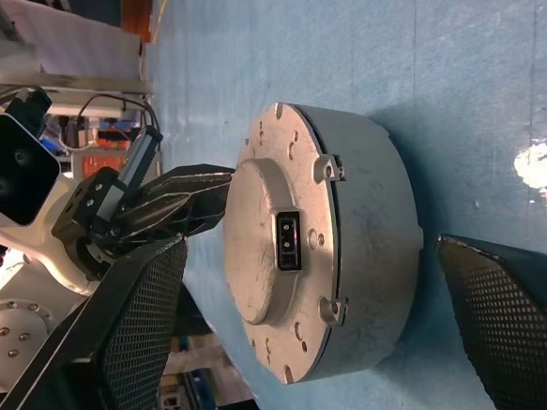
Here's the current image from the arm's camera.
<question>Please tell me the depth of pixel (311, 308) as seen from the camera. Measure in centimeters. Format: JSON</question>
<answer>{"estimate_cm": 10.7}</answer>
<question>Give the depth of the housing wall at (374, 264) relative to the camera. Measure in centimeters. Format: JSON</question>
<answer>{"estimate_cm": 10.0}</answer>
<question>is pixel (246, 378) nearer to camera compared to pixel (520, 260)
Format: JSON</question>
<answer>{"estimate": false}</answer>
<question>At what distance from the camera does pixel (164, 221) appear? Measure in centimeters. Format: JSON</question>
<answer>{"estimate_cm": 16.2}</answer>
<question>Depth estimate for pixel (399, 297), please. Measure in centimeters. Format: JSON</question>
<answer>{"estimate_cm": 10.5}</answer>
<question>Under 40 centimeters from the camera, pixel (294, 82)? Format: JSON</question>
<answer>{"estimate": true}</answer>
